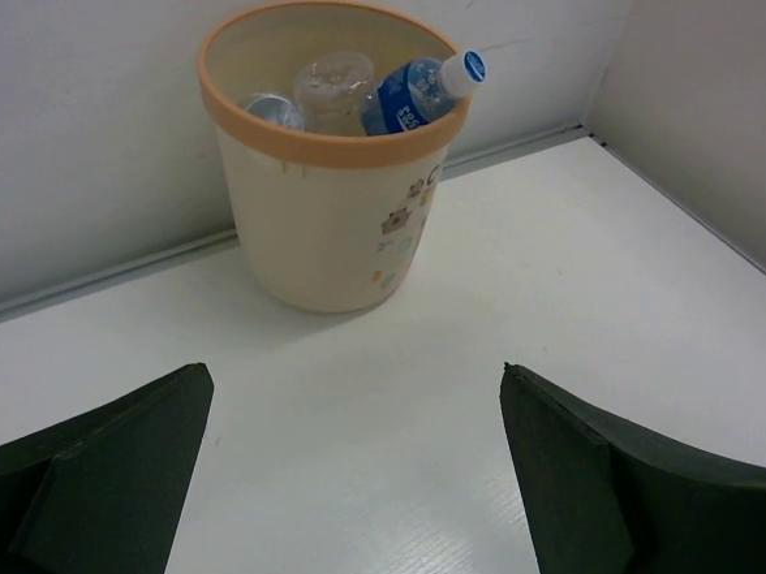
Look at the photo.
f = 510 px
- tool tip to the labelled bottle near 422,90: 13.3 inches
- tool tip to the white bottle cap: 12.9 inches
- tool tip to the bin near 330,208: 12.3 inches
